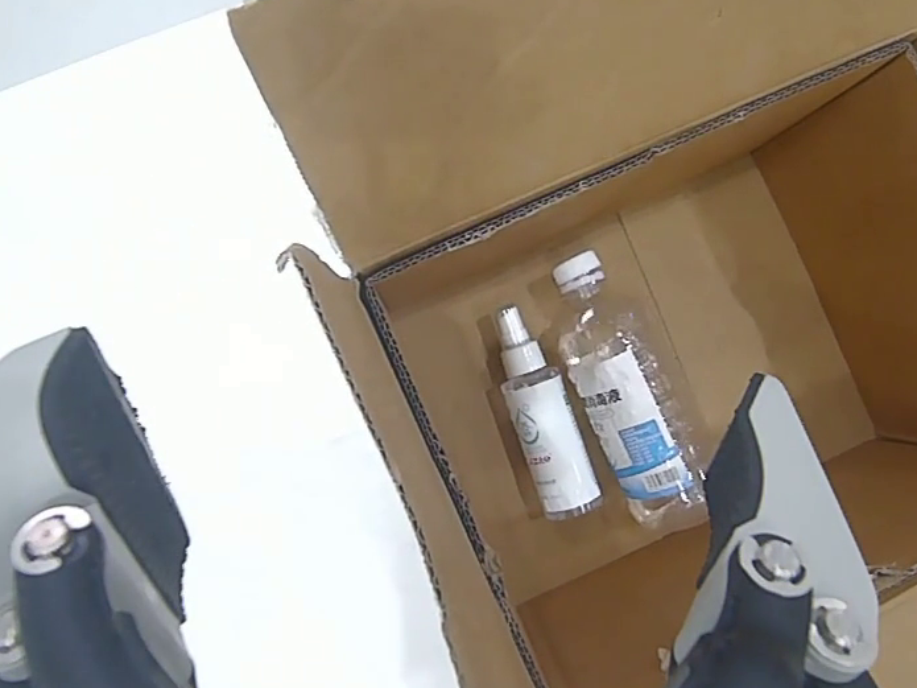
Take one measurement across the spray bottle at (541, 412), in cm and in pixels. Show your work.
Real size ~ 14.0 cm
Edges: (505, 308), (576, 512)
Size in the image = sqrt((576 - 505)**2 + (512 - 308)**2) = 216 px
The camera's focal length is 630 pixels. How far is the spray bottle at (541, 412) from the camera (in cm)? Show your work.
Distance from the camera = focal length * real size / size in the image = 630 * 14.0 / 216 = 40.8 cm
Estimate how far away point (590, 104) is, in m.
0.256
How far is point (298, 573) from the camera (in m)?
0.433
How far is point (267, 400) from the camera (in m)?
0.434
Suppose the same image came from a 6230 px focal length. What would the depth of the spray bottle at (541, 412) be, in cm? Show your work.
Distance from the camera = focal length * real size / size in the image = 6230 * 14.0 / 216 = 403.8 cm
